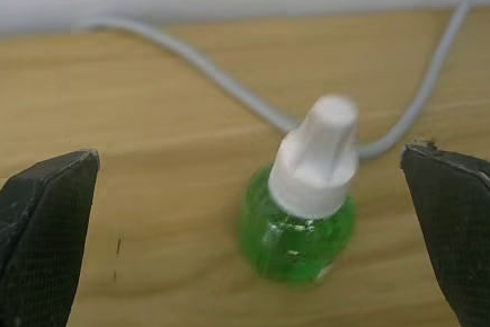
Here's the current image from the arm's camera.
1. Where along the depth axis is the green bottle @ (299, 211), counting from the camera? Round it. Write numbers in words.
Six inches
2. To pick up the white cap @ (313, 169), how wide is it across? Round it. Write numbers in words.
One inch
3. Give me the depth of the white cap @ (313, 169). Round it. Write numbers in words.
Five inches
